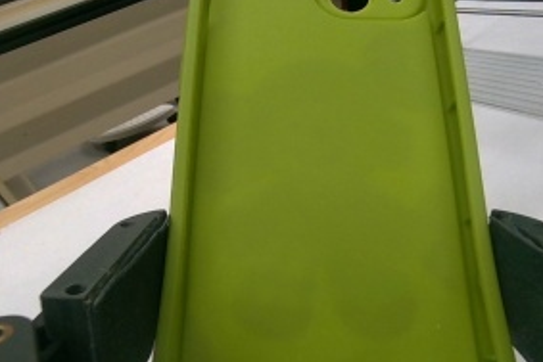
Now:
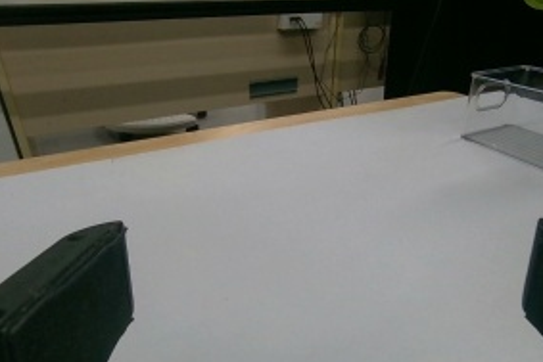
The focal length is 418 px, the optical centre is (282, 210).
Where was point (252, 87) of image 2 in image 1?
hidden
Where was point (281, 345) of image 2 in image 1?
out of view
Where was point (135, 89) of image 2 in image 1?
[92, 100]
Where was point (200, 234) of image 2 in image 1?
hidden
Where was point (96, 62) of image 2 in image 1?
[43, 85]
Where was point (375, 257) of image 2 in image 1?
hidden
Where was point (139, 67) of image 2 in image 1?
[88, 77]
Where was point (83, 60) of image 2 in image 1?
[29, 87]
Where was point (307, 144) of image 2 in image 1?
hidden
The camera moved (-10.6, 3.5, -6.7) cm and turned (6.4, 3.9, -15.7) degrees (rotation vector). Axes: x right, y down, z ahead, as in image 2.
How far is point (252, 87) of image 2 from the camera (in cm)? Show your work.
Match in image 1: hidden, so can't triangulate
Depth by eye ≈ 159.5 cm
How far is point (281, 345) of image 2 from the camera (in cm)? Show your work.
Match in image 1: out of view, so can't triangulate
Depth by eye ≈ 21.5 cm
